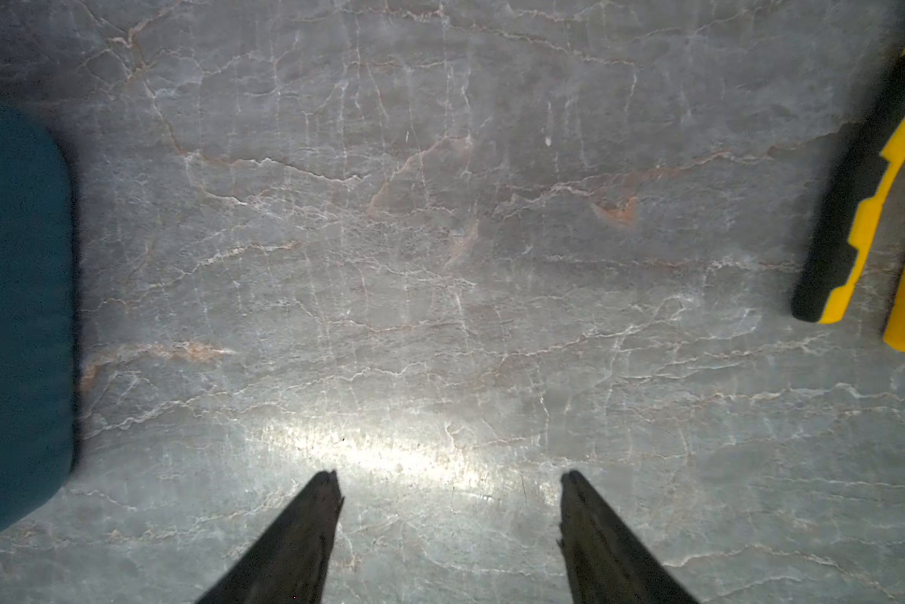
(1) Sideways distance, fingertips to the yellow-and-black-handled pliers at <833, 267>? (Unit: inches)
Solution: right: 6.5 inches
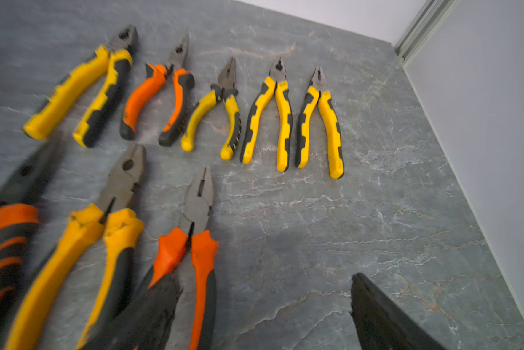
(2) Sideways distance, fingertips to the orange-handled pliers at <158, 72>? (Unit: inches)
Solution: left: 4.8 inches
